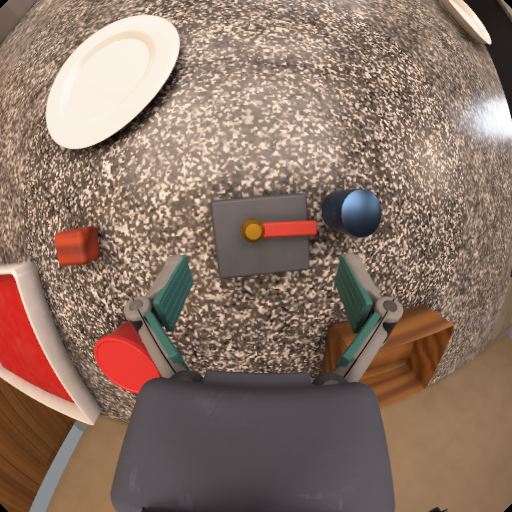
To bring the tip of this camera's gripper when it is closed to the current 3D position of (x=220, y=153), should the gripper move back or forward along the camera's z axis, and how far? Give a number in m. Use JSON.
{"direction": "forward", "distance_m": 0.109}

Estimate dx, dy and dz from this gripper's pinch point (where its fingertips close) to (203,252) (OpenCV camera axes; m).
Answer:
(-0.073, -0.013, 0.139)

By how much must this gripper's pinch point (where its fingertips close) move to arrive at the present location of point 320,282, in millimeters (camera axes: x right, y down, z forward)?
(87, 29, 159)

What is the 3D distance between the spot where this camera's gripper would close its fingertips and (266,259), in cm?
13.2

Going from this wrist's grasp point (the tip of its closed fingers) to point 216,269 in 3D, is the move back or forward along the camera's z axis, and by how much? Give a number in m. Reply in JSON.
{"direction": "forward", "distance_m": 0.146}

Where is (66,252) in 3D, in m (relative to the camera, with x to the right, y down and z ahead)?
(-0.264, -0.005, 0.217)

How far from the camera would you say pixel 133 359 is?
0.241 metres

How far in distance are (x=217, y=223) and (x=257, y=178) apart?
0.247 feet

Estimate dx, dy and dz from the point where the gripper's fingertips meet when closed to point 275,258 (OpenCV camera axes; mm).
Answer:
(20, -5, 132)

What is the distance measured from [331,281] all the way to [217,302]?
0.166 m

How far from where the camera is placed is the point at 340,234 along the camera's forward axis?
0.280 m

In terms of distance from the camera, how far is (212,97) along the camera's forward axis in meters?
0.224

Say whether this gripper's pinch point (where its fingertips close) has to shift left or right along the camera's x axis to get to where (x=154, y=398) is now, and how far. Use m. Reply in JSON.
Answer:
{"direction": "left", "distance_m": 0.032}

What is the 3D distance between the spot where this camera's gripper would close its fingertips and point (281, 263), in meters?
0.137

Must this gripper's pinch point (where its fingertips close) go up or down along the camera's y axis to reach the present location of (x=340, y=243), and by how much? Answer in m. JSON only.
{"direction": "up", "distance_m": 0.026}

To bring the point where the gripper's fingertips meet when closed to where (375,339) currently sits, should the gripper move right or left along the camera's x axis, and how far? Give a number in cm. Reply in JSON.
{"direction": "right", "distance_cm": 4.7}

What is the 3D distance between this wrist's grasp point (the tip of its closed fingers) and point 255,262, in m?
0.132

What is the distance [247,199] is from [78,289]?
32.1cm

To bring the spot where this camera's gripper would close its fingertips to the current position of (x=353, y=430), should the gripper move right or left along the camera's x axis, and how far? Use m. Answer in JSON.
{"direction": "right", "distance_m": 0.019}

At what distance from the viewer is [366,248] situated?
11.31 inches
